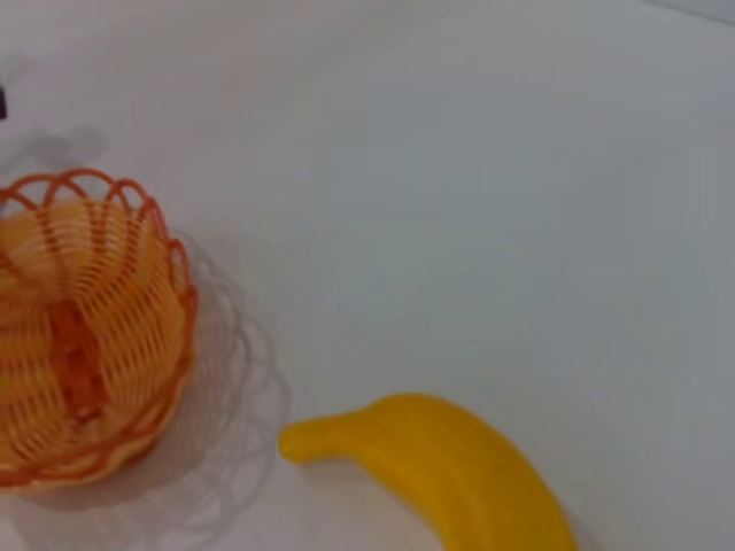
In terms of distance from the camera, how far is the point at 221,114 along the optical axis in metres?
0.43

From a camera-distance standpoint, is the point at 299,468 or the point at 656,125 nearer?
the point at 299,468

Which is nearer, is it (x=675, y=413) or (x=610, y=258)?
(x=675, y=413)

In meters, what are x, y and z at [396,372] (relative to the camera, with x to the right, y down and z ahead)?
(0.008, 0.036, 0.264)

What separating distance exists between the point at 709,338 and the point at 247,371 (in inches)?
6.80

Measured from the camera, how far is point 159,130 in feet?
1.42

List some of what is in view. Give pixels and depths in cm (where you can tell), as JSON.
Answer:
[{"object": "banana", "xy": [459, 465]}, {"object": "basket", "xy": [86, 327], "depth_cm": 30.7}]

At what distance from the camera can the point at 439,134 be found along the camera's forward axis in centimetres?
37.5

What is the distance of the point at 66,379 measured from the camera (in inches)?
11.30

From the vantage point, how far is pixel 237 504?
236 millimetres

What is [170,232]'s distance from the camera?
0.35 metres

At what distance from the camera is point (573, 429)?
0.23 m

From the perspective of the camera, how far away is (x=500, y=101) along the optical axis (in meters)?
0.39

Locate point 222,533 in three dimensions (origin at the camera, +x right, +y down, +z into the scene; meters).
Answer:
(-0.050, 0.084, 0.230)

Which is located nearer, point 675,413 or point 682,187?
point 675,413

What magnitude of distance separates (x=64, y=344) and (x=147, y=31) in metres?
0.34

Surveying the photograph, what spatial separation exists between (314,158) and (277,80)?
0.10 meters

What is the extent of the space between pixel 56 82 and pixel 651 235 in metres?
0.43
